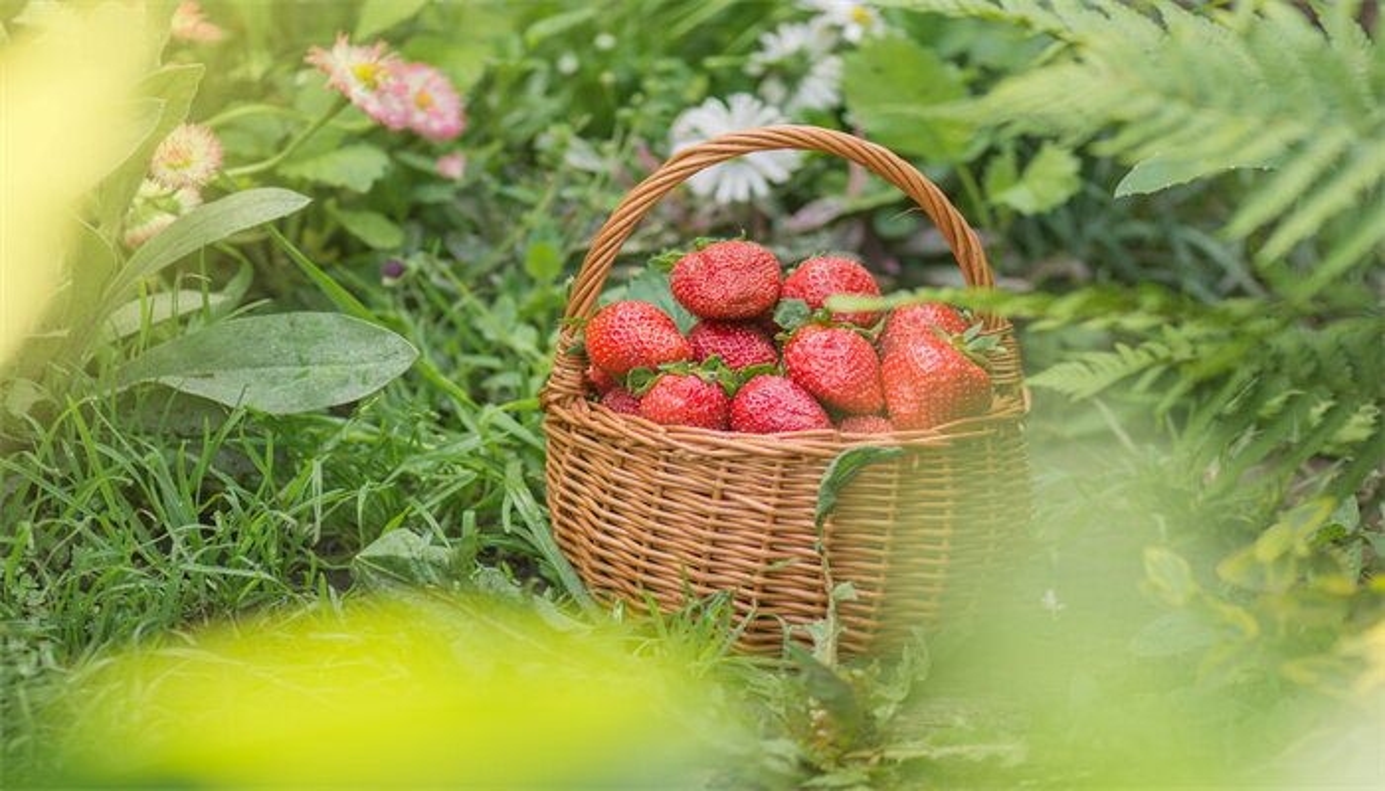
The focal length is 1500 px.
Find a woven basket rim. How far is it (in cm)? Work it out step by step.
Location: (806, 438)
Edges: (572, 422), (1027, 414)
Size in pixels = √((1027 - 572)² + (422 - 414)²) = 455 px
Physical size ≈ 15.6 cm
Distance from the camera = focal length · physical size / size in pixels = 1500 · 15.6 / 455 = 51.4 cm
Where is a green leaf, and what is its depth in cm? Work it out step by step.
Location: (276, 360)
Edges: (117, 372), (414, 356)
Size in pixels = √((414 - 117)² + (372 - 356)²) = 297 px
Physical size ≈ 11.9 cm
Distance from the camera = focal length · physical size / size in pixels = 1500 · 11.9 / 297 = 60.1 cm
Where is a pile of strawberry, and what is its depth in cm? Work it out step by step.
Location: (784, 352)
Edges: (586, 337), (982, 364)
Size in pixels = √((982 - 586)² + (364 - 337)²) = 397 px
Physical size ≈ 14.4 cm
Distance from the camera = focal length · physical size / size in pixels = 1500 · 14.4 / 397 = 54.4 cm
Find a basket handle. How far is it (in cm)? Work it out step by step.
Location: (737, 149)
Edges: (582, 263), (923, 176)
Size in pixels = √((923 - 582)² + (263 - 176)²) = 352 px
Physical size ≈ 12.6 cm
Distance from the camera = focal length · physical size / size in pixels = 1500 · 12.6 / 352 = 53.7 cm
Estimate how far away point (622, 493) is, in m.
0.539
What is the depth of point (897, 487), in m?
0.510
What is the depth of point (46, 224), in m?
0.578
